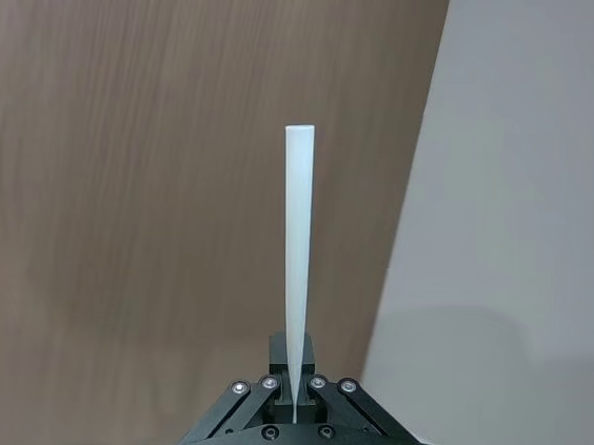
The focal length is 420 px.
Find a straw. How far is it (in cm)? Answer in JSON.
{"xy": [296, 272], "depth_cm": 15.0}
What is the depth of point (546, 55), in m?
0.502
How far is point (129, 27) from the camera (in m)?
0.285
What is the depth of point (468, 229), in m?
0.588
